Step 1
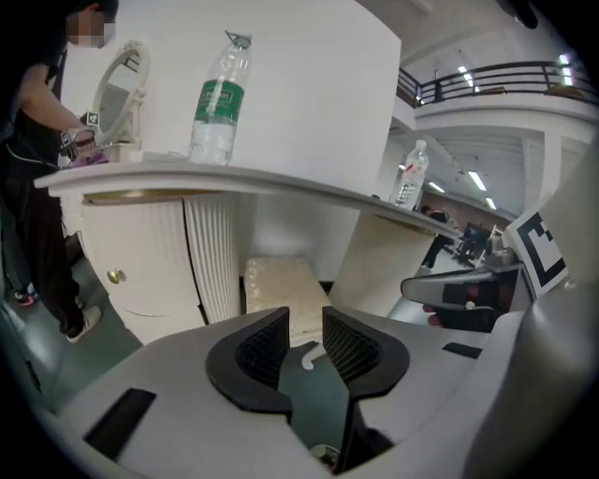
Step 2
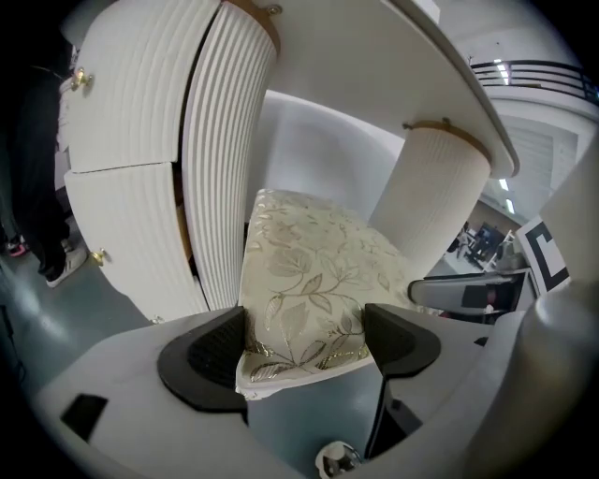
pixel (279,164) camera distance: 58.6 centimeters
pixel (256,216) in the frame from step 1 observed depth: 69.8 centimeters
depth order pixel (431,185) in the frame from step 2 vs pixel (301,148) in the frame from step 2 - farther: pixel (301,148) in the frame from step 2
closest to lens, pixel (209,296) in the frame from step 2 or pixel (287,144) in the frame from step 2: pixel (209,296) in the frame from step 2
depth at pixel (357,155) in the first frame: 67.8 centimeters
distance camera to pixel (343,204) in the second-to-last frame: 17.3 centimeters
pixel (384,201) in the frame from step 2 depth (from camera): 38.9 centimeters
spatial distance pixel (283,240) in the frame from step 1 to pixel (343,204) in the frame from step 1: 63.3 centimeters
